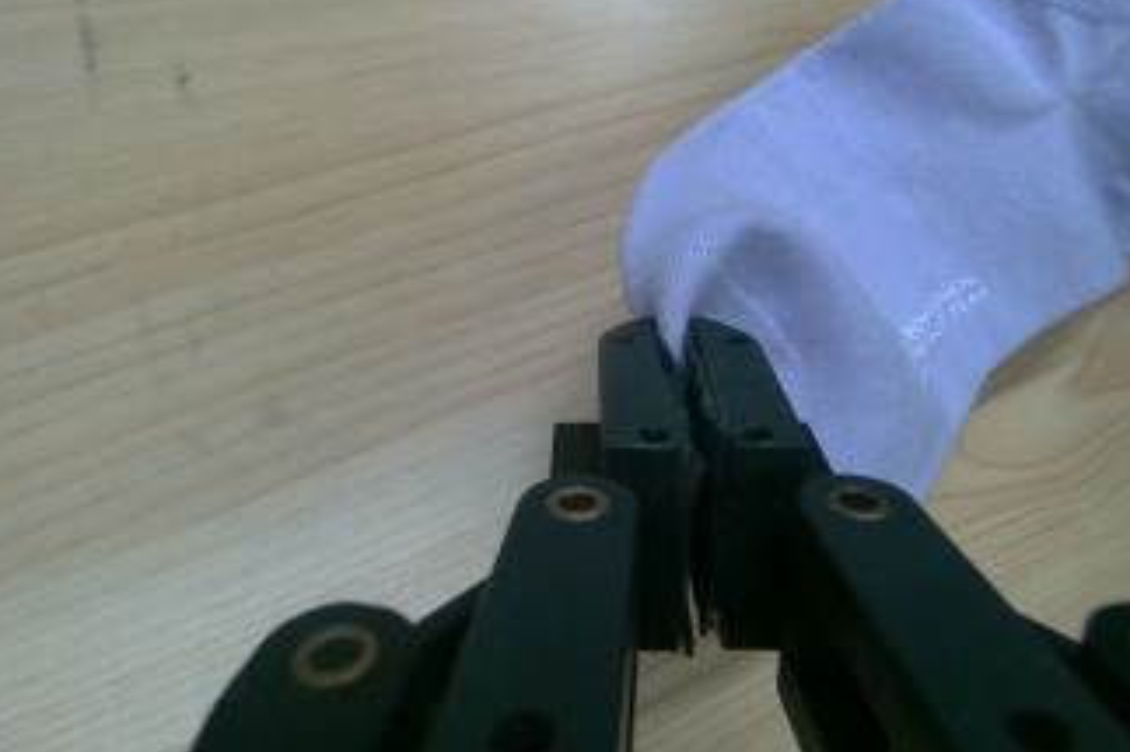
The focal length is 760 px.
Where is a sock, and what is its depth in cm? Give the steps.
Position in the image: (921, 190)
Endpoints: (829, 35), (1100, 293)
Size in the image = sqrt((1100 - 829)^2 + (293 - 35)^2) = 374 px
Physical size: about 8.8 cm
Distance = focal length * physical size / size in the image = 760 * 8.8 / 374 = 17.9 cm
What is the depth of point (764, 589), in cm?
8.0
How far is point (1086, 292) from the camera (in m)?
0.177
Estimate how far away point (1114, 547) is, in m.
0.179
